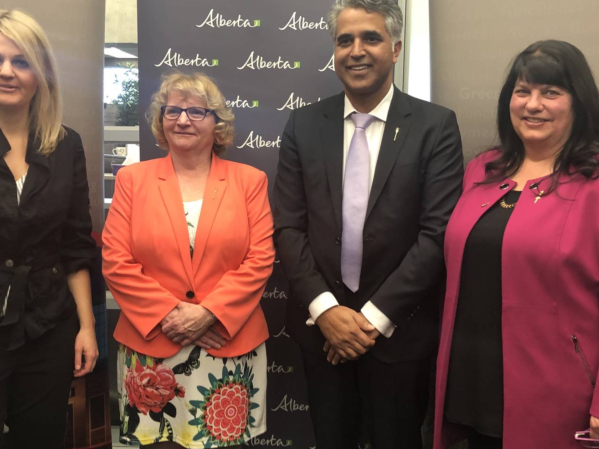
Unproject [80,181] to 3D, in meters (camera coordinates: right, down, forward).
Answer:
(-0.72, -0.14, 1.87)

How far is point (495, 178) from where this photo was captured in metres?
1.63

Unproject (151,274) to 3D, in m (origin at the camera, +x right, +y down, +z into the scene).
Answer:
(-0.47, 0.16, 1.82)

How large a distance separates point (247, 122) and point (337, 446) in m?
1.30

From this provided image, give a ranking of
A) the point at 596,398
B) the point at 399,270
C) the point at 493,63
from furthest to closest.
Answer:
1. the point at 493,63
2. the point at 399,270
3. the point at 596,398

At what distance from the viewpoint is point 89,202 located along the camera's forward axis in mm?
1965

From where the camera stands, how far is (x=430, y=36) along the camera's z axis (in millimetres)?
2211

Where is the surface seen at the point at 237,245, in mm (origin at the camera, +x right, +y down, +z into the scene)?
(-199, 67, 1835)

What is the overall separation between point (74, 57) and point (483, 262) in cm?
167

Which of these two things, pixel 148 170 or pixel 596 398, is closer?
pixel 596 398

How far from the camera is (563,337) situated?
1.46 meters

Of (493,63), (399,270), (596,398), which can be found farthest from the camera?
(493,63)

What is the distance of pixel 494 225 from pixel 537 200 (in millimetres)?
123

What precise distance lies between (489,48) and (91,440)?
2171 millimetres

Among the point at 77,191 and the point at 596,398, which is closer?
the point at 596,398

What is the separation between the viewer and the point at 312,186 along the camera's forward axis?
1.85 m

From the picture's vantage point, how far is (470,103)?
2.14 metres

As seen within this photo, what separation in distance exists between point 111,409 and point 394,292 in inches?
71.5

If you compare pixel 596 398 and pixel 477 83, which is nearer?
pixel 596 398

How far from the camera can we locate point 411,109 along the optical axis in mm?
1824

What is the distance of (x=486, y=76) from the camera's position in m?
2.10

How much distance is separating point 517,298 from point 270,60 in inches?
54.9

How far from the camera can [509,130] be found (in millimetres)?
1680
